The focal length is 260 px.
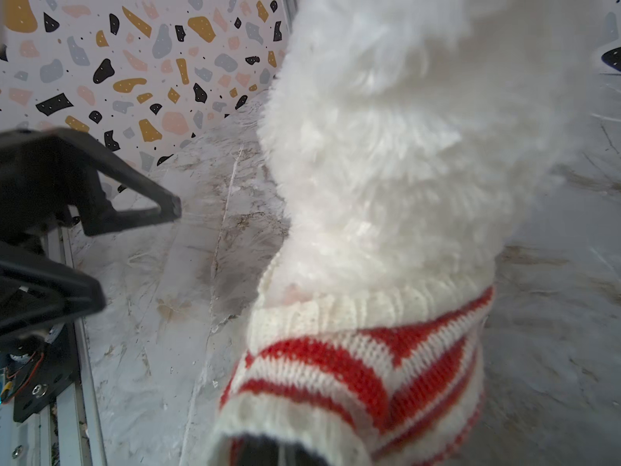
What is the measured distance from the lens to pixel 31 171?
130 mm

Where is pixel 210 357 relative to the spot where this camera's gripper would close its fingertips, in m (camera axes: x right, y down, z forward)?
(-0.091, 0.070, 0.166)

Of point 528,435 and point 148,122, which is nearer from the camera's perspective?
point 528,435

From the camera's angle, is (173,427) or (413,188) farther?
(173,427)

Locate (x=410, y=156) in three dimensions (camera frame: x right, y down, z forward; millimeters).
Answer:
(24, -18, 67)

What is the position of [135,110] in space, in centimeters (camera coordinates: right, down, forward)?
(-39.2, -25.7, 54.1)

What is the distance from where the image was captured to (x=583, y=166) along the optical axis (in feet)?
1.002

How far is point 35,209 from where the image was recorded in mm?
137

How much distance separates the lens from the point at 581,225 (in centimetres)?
26.7

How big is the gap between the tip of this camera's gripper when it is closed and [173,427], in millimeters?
210

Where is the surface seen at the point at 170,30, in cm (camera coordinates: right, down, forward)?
(-30.3, -41.2, 53.2)

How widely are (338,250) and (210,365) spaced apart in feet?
0.770

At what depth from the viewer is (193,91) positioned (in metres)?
0.608

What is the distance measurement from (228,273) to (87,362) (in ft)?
0.636

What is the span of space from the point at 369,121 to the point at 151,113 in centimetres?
67.1

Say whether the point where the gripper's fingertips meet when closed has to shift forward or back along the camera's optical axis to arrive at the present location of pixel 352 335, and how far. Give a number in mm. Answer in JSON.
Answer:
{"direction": "back", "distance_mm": 17}

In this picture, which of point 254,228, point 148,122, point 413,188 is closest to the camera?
point 413,188

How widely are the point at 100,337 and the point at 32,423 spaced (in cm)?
9.3

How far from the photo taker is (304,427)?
0.060 m

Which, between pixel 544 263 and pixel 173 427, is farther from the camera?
pixel 544 263

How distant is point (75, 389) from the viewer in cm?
26.9

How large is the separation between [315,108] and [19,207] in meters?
0.172

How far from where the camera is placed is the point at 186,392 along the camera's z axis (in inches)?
9.58

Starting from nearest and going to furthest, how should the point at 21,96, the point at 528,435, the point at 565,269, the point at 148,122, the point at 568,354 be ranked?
the point at 528,435
the point at 568,354
the point at 565,269
the point at 21,96
the point at 148,122

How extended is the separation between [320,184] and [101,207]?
168 mm

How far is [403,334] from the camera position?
0.081 m

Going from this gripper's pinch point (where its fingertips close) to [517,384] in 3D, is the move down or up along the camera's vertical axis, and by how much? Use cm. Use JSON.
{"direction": "down", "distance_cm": 5.0}
